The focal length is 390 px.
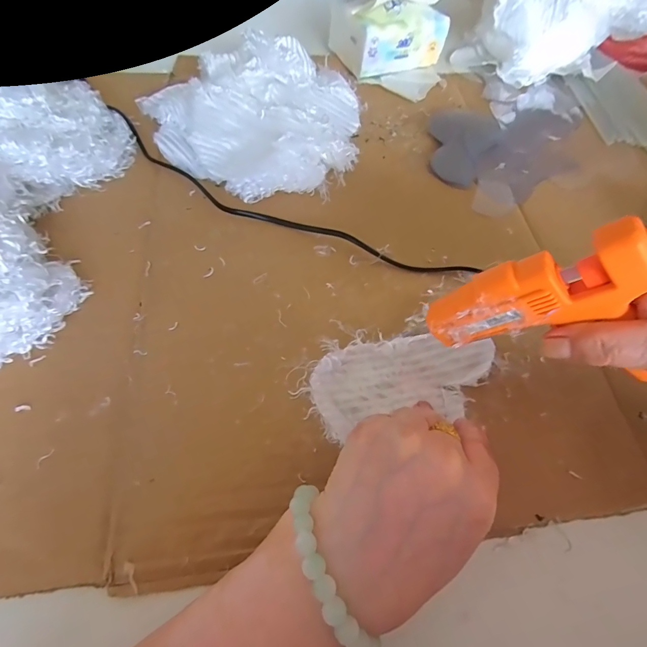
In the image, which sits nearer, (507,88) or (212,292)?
(212,292)

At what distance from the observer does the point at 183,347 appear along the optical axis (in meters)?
0.283

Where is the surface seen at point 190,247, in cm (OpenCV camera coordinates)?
(-11.5, -6.6, 33.2)

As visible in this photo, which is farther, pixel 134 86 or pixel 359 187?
pixel 134 86

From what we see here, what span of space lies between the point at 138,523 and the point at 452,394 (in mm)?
216

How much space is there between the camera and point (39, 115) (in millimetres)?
336

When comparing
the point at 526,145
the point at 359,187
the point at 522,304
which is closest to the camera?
the point at 522,304

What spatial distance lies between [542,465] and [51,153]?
44.9 centimetres

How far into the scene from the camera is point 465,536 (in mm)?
169

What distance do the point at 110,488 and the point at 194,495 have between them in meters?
0.053

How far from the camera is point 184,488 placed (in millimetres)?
232

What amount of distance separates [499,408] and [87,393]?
11.14 inches

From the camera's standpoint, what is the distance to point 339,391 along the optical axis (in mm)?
271

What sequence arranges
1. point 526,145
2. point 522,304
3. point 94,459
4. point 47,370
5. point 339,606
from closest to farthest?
point 339,606 < point 522,304 < point 94,459 < point 47,370 < point 526,145

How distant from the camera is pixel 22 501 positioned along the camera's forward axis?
23.0 centimetres

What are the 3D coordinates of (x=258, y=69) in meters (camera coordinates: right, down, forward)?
(-0.068, -0.262, 0.398)

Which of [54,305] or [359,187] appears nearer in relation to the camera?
[54,305]

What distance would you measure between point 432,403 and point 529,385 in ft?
0.246

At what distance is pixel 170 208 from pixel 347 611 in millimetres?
334

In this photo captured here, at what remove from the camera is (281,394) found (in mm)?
269

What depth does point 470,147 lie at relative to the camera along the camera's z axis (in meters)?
0.412

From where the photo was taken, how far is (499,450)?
0.257 m

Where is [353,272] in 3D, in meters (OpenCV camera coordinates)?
(0.026, -0.043, 0.325)
